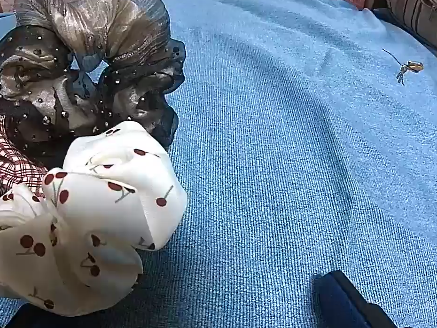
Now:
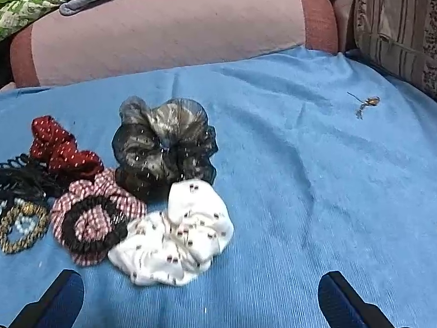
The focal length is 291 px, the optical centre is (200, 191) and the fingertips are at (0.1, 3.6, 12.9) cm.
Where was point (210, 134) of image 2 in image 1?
[173, 52]
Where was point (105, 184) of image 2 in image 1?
out of view
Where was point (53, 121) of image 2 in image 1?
out of view
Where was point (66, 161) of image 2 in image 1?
out of view
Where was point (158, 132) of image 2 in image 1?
[65, 37]
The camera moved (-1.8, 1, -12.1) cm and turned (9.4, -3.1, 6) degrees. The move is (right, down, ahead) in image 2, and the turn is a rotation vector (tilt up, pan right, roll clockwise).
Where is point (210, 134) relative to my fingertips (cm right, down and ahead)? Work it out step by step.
Same point in image 1: (173, 52)
Lens distortion: significant, but it mostly cancels in the depth
Corrected for the turn = (173, 52) rotated by (-9.4, 3.1, -6) degrees = (179, 110)
Shift in x = 179 - 210 = -31 px
Pixels from centre = 179 - 200 = -21 px
Depth = (focal length × move right - pixels from centre × move ahead) / shift = (291 × (-1.8) - (-21) × (-12.1)) / (-31) = (-523.8 - 254.1) / (-31) = -777.9 / (-31) = 25.1 cm
Right of the camera = (x - centre x) × depth / focal length = (210 - 200) × 25.1 / 291 = 0.9 cm
Down from the camera = (y - centre y) × depth / focal length = (134 - 191) × 25.1 / 291 = -4.9 cm
Offset = (right, down, depth) - fingertips = (0.9, -4.9, 25.1) - (0.1, 3.6, 12.9) = (0.8, -8.5, 12.2) cm
Between the fingers? no
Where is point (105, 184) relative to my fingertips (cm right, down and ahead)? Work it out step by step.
Same point in image 1: out of view, so can't triangulate
Estimated depth ≈ 24.8 cm
Right of the camera ≈ -8.4 cm
Down from the camera ≈ -0.6 cm
Offset = (right, down, depth) - fingertips = (-8.4, -0.6, 24.8) - (0.1, 3.6, 12.9) = (-8.5, -4.2, 11.9) cm
Between the fingers? no
